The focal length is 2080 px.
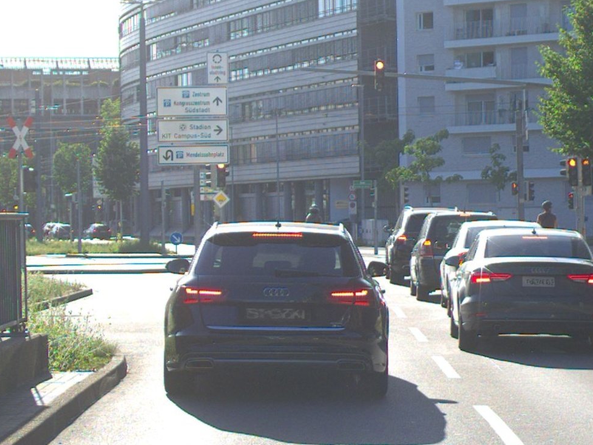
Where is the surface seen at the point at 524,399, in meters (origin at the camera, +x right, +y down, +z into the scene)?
(1.94, 1.49, 17.64)

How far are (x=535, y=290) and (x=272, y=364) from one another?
7.60m

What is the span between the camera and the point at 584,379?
1975 cm

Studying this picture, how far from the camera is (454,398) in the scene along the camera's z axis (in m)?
17.6

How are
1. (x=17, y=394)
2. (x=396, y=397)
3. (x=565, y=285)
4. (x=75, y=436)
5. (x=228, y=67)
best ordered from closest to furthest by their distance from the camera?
1. (x=75, y=436)
2. (x=17, y=394)
3. (x=396, y=397)
4. (x=565, y=285)
5. (x=228, y=67)

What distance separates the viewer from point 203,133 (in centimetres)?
5798

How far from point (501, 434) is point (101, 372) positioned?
474 cm

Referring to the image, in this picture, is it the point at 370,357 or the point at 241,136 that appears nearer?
the point at 370,357

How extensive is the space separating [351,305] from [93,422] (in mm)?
2272

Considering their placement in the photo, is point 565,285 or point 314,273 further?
point 565,285

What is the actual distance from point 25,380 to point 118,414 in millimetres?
843

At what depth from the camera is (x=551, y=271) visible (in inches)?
904

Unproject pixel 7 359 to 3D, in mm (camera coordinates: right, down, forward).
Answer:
(-2097, 983, 15127)

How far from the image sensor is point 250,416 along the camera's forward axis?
15638 millimetres

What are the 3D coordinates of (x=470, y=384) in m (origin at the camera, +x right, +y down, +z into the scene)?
(1.61, 1.49, 19.17)

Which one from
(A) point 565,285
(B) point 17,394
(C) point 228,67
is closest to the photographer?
(B) point 17,394

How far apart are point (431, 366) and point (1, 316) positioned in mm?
6649

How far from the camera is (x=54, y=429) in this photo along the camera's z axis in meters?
13.4

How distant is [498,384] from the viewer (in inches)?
752

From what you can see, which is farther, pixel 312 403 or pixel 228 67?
pixel 228 67

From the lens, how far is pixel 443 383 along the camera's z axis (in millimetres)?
19228

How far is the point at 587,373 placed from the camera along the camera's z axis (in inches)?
814

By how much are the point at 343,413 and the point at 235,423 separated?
45.9 inches
